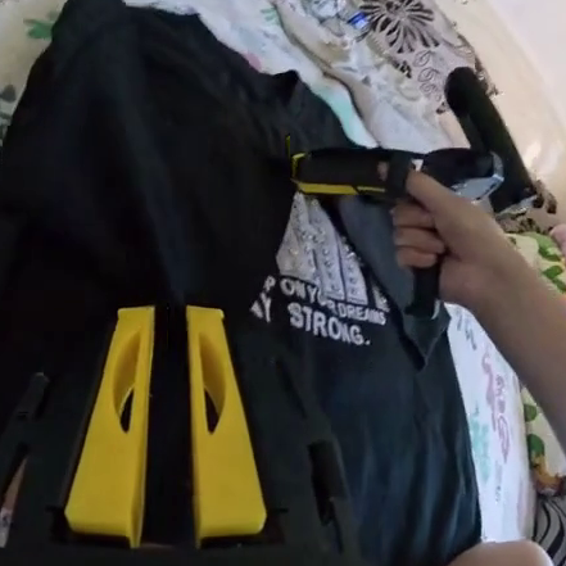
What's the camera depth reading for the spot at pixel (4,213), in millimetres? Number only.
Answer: 139
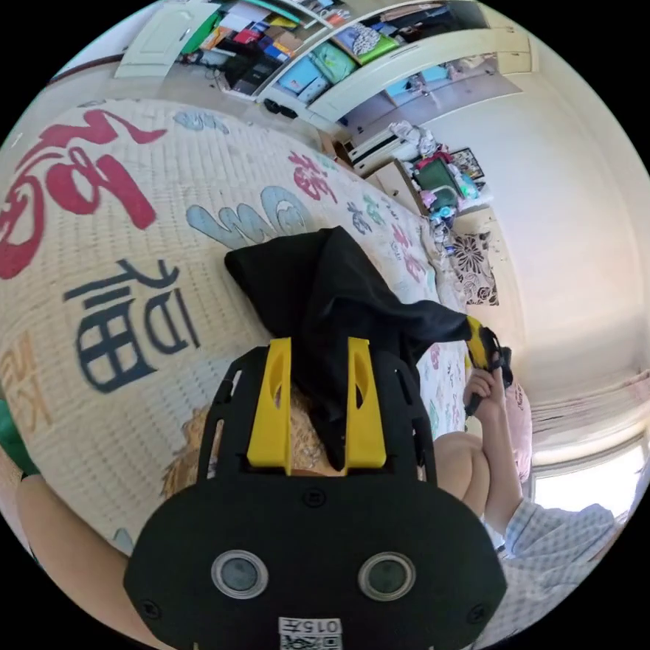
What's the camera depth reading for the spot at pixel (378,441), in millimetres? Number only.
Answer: 64
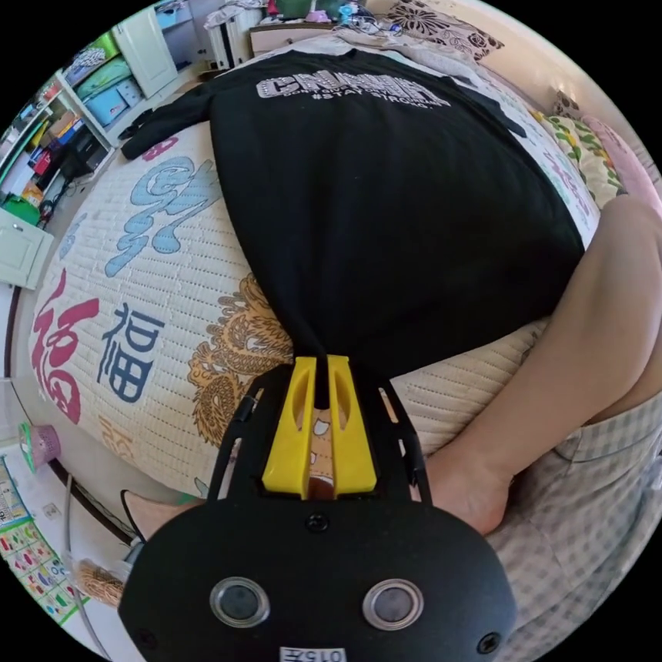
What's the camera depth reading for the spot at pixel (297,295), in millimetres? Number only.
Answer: 189
